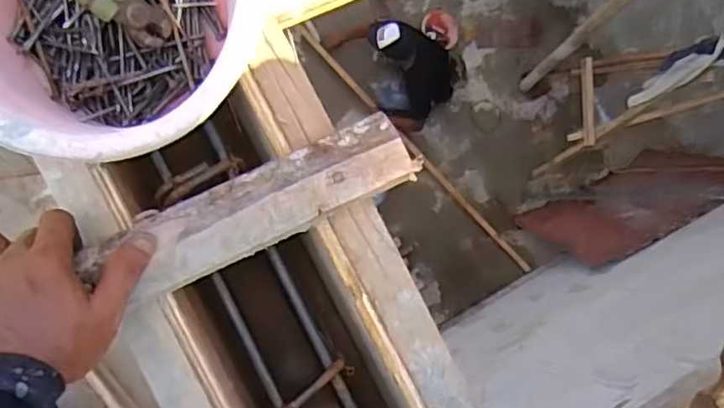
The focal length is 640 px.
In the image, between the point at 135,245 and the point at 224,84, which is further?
the point at 135,245

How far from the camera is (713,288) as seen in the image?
2.051m

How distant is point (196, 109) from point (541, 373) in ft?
6.509

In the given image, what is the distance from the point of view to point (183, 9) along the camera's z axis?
490 millimetres

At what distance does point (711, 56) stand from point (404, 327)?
2.443 meters

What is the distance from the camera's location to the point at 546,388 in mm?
1950

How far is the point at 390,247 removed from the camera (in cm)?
50.2

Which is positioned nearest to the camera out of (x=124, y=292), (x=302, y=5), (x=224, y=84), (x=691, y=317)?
(x=224, y=84)

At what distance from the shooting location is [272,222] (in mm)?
460

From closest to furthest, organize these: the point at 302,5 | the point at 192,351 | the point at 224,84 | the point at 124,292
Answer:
the point at 224,84 < the point at 124,292 < the point at 192,351 < the point at 302,5

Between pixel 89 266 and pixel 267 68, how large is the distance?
201 millimetres

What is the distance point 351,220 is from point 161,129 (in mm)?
191

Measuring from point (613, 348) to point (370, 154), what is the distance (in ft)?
5.935

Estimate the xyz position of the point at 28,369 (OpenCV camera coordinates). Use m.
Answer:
(-0.202, 0.101, 0.383)

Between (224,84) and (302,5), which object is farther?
(302,5)

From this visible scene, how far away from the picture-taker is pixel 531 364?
2.257 metres

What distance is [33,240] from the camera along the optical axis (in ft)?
1.422

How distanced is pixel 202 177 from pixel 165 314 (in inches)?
4.84

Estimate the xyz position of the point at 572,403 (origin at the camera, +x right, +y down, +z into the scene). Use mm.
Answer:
(584, 552, 1748)

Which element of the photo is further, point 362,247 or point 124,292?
point 362,247

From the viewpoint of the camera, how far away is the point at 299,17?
0.833 meters

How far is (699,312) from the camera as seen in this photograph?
195.5 centimetres

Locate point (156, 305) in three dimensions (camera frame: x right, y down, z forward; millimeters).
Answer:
(-155, 76, 477)
